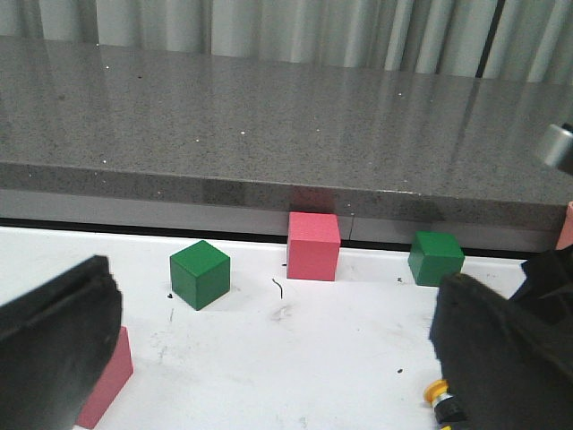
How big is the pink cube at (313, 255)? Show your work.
Real span ≈ 8.0 cm
Endpoints: (312, 279), (315, 213)
Span in pixels = √((315 − 312)² + (279 − 213)²) = 66 px
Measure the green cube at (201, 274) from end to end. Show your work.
Real span ≈ 7.4 cm
Endpoints: (172, 289), (230, 260)
Span in pixels = √((230 − 172)² + (289 − 260)²) = 65 px
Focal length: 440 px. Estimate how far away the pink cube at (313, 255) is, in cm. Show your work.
Depth = focal length × real span / span in pixels = 440 × 8.0 / 66 = 53.3 cm
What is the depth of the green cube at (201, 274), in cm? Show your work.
Depth = focal length × real span / span in pixels = 440 × 7.4 / 65 = 50.1 cm
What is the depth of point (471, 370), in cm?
8.7
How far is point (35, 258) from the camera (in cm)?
53.1
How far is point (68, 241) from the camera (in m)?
0.562
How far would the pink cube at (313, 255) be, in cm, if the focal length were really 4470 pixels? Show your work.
Depth = focal length × real span / span in pixels = 4470 × 8.0 / 66 = 541.8 cm
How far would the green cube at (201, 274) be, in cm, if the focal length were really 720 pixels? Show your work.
Depth = focal length × real span / span in pixels = 720 × 7.4 / 65 = 82.0 cm
